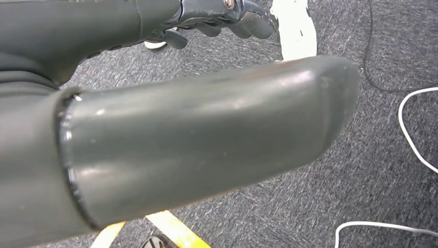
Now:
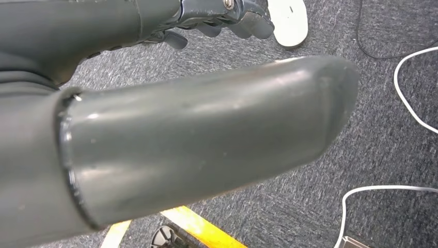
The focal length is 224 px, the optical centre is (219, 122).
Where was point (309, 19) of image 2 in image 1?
[319, 43]
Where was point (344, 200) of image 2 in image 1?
[338, 231]
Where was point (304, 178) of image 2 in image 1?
[299, 204]
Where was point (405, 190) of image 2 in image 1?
[401, 230]
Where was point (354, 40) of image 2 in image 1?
[361, 69]
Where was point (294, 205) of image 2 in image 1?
[286, 230]
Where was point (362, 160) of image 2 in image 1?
[359, 193]
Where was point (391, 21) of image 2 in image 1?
[400, 55]
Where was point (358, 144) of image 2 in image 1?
[356, 175]
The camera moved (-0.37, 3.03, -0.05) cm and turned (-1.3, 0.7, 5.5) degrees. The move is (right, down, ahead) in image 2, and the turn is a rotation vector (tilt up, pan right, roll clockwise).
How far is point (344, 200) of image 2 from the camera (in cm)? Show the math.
Same point in image 1: (338, 231)
Lens distortion: small
With the camera's turn undone = (338, 231) rotated by (1.3, -0.7, -5.5) degrees = (343, 213)
Parallax in y = 213 - 200 = 13 px
Pixels from centre = 213 - 122 = 91 px
Depth = (focal length * move down - pixels from centre * move ahead) / parallax = (224 * 3.03 - 91 * (-0.05)) / 13 = (678.72 - (-4.55)) / 13 = 683.27 / 13 = 52.6 cm
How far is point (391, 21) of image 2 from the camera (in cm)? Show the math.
Same point in image 1: (400, 55)
Lens distortion: small
With the camera's turn undone = (400, 55) rotated by (1.3, -0.7, -5.5) degrees = (389, 33)
Parallax in y = 33 - 21 = 12 px
Pixels from centre = 33 - 122 = -89 px
Depth = (focal length * move down - pixels from centre * move ahead) / parallax = (224 * 3.03 - (-89) * (-0.05)) / 12 = (678.72 - 4.45) / 12 = 674.27 / 12 = 56.2 cm
